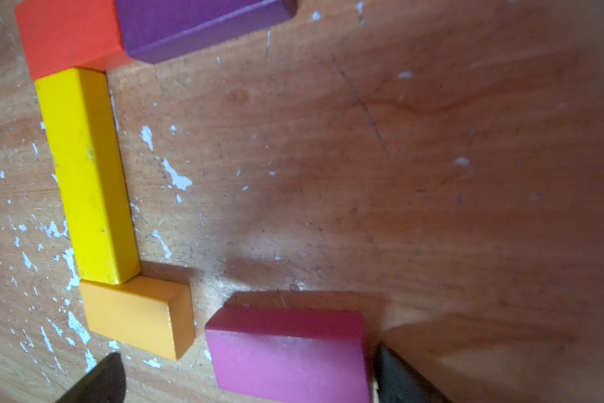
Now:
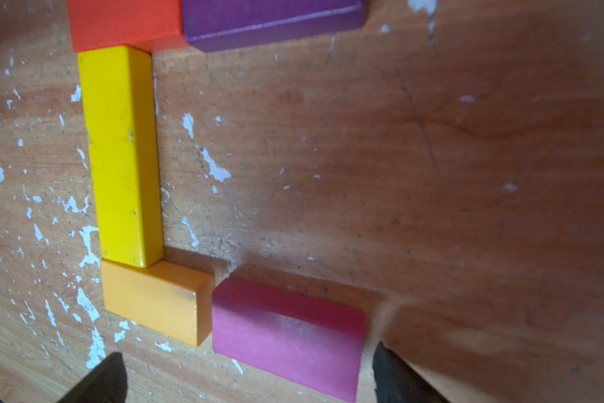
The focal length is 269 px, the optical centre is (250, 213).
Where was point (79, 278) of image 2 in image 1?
[68, 302]
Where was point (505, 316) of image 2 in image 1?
[477, 299]
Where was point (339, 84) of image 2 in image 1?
[281, 77]
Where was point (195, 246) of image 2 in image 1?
[168, 258]
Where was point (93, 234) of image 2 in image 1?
[73, 256]
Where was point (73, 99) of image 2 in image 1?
[42, 126]
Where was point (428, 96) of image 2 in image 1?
[367, 77]
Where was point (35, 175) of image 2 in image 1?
[18, 204]
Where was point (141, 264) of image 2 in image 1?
[116, 281]
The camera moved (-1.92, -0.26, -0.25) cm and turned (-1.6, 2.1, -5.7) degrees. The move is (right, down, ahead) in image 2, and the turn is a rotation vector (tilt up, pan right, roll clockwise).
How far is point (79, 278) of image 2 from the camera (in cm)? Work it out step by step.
Same point in image 1: (68, 302)
Lens distortion: small
Corrected for the turn = (68, 302) rotated by (1.6, -2.1, 5.7) degrees = (47, 277)
Shift in x = 47 - 79 = -32 px
Pixels from centre = 47 - 250 = -203 px
Depth = (focal length * move right - pixels from centre * move ahead) / shift = (269 * (-1.92) - (-203) * (-0.25)) / (-32) = (-516.48 - 50.75) / (-32) = -567.23 / (-32) = 17.7 cm
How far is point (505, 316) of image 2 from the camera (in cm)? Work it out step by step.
Same point in image 1: (477, 299)
Lens distortion: small, but non-square pixels can throw off triangulation
Depth by eye: about 8.5 cm
